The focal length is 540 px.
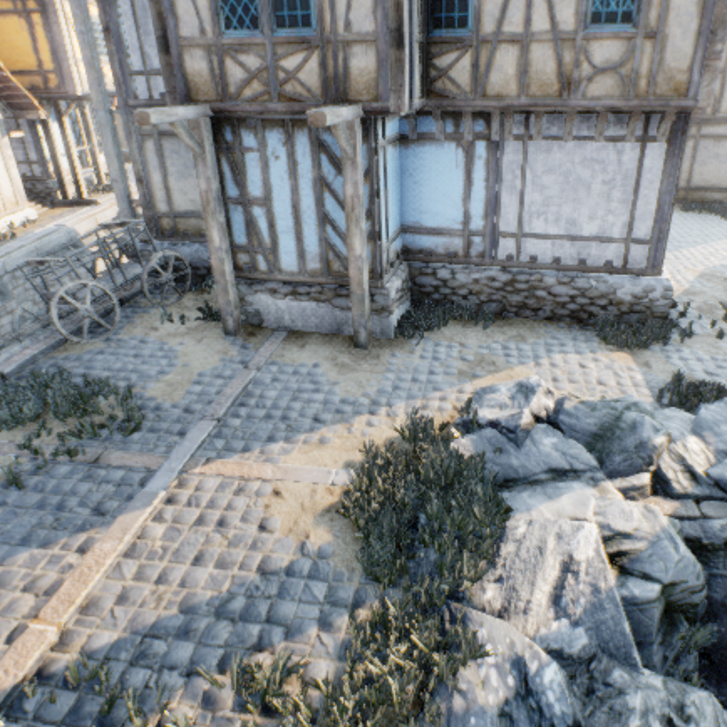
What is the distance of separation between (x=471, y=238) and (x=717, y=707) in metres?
7.78

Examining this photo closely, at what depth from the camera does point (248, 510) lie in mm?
6517

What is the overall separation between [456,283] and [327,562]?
6.37 meters

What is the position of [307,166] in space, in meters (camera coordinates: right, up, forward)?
(-0.93, 3.36, 8.90)

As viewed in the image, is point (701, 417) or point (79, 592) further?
point (701, 417)

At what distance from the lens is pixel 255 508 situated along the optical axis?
653 centimetres

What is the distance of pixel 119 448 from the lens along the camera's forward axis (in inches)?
303

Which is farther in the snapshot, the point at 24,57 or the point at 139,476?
the point at 24,57

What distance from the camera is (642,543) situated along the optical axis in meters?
5.31

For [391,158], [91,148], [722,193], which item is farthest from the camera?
[91,148]

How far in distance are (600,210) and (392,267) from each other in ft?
13.0

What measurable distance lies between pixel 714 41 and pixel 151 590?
33.2ft

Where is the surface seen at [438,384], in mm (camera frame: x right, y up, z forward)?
(1221, -297, 8559)

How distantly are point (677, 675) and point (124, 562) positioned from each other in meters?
5.60

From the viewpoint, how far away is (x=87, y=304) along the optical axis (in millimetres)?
10416

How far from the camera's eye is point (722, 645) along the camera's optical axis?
5.43 meters

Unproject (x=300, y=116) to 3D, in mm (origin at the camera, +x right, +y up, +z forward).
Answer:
(-1001, 4039, 8459)

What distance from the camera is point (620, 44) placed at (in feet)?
24.2

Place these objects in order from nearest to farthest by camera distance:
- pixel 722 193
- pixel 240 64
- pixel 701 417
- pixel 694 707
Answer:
pixel 694 707 < pixel 701 417 < pixel 240 64 < pixel 722 193

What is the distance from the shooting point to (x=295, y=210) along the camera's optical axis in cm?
932

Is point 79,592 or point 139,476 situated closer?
point 79,592

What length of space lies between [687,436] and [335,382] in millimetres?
5088

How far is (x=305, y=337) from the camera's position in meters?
10.3
